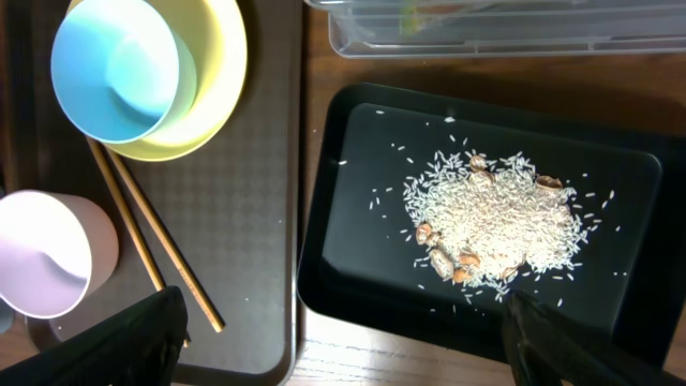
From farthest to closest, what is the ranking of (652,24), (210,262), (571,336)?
1. (210,262)
2. (652,24)
3. (571,336)

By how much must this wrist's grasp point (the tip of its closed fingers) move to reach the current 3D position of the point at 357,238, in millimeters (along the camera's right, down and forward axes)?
(16, 7, 217)

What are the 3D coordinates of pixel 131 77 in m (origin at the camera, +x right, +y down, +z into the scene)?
(-0.199, -0.108, 0.328)

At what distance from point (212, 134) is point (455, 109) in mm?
207

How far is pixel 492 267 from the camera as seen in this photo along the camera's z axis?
292mm

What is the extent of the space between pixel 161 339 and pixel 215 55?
28.5 centimetres

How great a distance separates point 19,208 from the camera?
1.060 ft

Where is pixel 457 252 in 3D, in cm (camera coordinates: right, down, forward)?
(9.9, 5.2, 29.4)

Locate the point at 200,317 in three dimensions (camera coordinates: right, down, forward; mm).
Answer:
(-139, 127, 347)

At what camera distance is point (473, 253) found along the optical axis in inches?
11.50

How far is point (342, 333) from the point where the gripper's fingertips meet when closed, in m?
0.249

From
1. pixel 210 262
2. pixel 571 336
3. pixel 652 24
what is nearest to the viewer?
pixel 571 336

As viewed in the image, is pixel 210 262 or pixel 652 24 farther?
pixel 210 262

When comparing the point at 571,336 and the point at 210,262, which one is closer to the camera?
the point at 571,336

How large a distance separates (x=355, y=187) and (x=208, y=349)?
22.3 cm

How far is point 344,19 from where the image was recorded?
0.277 metres

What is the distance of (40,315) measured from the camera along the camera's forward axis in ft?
1.054

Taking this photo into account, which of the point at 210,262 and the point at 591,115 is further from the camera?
the point at 210,262

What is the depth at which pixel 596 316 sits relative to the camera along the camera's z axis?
0.929ft

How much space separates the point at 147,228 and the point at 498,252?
33.2cm

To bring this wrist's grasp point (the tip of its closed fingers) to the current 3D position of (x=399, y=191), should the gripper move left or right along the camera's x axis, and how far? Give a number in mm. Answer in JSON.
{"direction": "right", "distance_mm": 51}

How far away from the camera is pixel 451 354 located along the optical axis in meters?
0.308

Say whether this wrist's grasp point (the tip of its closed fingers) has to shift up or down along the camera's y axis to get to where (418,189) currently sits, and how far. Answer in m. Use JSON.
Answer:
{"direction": "up", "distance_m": 0.037}

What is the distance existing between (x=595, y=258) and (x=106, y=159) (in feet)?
1.487

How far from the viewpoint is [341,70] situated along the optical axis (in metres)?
0.300

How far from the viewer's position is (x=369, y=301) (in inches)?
12.26

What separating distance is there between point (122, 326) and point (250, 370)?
1.021ft
